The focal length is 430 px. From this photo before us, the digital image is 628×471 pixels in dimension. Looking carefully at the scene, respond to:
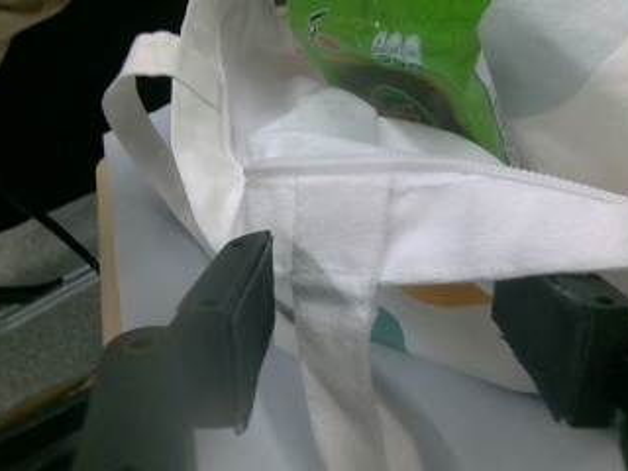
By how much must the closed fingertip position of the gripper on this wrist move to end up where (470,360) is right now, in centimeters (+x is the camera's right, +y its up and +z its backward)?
(5.4, -5.0, -7.8)

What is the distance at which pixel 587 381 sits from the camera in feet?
0.22

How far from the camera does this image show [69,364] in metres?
1.16

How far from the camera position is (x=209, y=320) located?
0.07 metres

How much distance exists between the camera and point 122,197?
14.69 inches

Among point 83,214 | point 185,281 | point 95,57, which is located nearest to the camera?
point 185,281

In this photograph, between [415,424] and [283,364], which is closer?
[415,424]

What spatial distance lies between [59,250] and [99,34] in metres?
0.75

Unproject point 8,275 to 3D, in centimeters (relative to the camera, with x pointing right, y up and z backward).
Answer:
(-100.9, -13.4, -148.8)

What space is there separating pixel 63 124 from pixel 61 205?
294 mm

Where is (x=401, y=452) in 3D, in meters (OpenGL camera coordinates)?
(0.039, -0.096, -0.185)

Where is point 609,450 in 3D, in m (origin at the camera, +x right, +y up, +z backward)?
(0.118, -0.086, -0.161)

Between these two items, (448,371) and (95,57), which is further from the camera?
(95,57)

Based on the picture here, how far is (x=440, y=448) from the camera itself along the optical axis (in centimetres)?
18.1

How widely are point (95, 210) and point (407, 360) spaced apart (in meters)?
1.57

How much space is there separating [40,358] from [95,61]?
80.6 centimetres

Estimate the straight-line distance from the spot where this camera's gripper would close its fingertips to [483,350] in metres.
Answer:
0.11

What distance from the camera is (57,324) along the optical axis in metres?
1.27

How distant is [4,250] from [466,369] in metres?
1.81

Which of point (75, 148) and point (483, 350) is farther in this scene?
point (75, 148)

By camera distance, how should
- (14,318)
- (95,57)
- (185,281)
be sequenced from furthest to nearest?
(14,318)
(95,57)
(185,281)

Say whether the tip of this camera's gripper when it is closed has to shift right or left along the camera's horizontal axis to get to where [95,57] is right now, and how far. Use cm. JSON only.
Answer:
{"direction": "left", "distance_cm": 57.6}

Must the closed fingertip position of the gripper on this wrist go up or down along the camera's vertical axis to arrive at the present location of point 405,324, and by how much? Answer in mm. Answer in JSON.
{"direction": "down", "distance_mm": 38}

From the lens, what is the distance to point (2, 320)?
1325mm

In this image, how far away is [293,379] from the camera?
0.730 feet

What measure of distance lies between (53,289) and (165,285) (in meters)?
1.26

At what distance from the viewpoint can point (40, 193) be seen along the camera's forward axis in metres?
1.39
